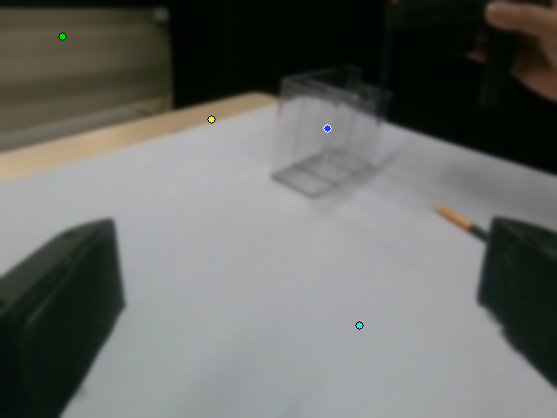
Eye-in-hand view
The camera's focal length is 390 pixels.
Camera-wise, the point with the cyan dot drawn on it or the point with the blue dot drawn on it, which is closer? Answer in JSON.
{"value": "point with the cyan dot drawn on it"}
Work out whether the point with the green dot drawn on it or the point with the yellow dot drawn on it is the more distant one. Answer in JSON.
{"value": "point with the green dot drawn on it"}
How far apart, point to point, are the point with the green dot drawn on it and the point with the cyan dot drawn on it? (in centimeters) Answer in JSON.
{"value_cm": 154.1}
